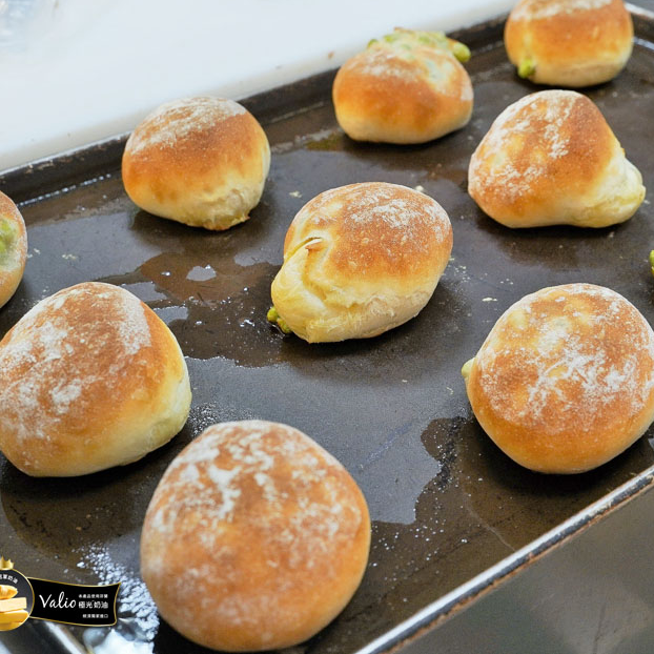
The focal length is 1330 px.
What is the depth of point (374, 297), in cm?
60.6
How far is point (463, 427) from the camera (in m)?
0.573
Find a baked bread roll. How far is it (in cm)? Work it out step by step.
Pixel: (254, 538)
Edges: (181, 633), (322, 448)
Size in the image = √((322 - 181)² + (633 - 448)²) = 233 px
Real size ≈ 8.0 cm
Depth = focal length · real size / size in the image = 1330 · 8.0 / 233 = 45.7 cm
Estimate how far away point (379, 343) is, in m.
0.624
